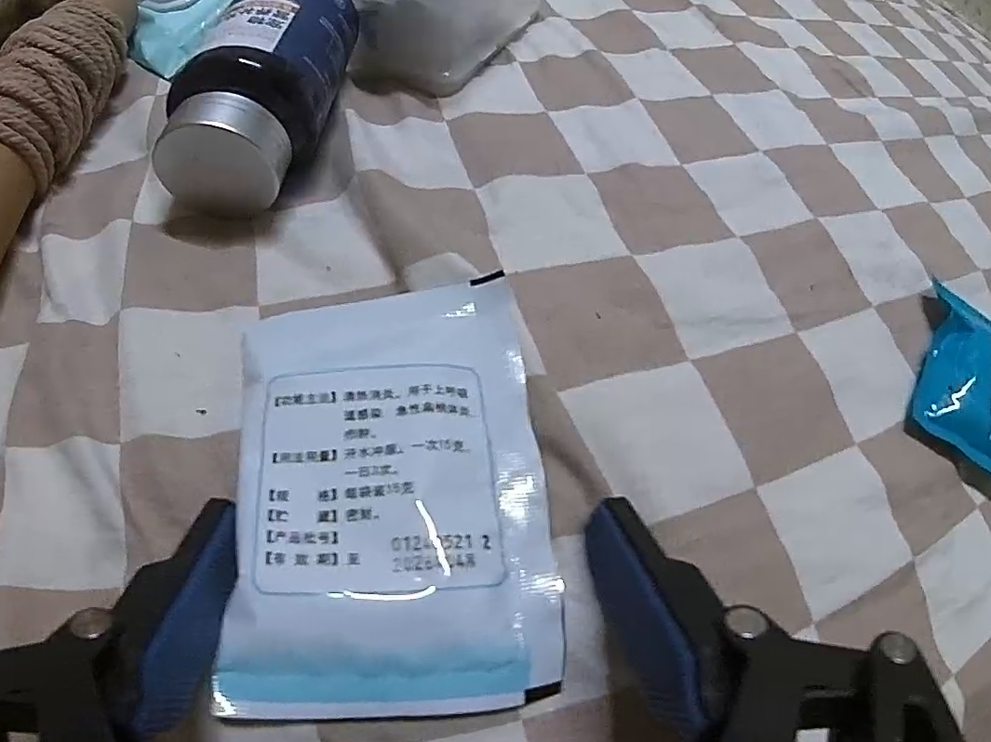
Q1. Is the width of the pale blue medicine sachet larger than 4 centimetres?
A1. Yes.

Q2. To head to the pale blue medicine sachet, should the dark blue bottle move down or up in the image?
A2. Down.

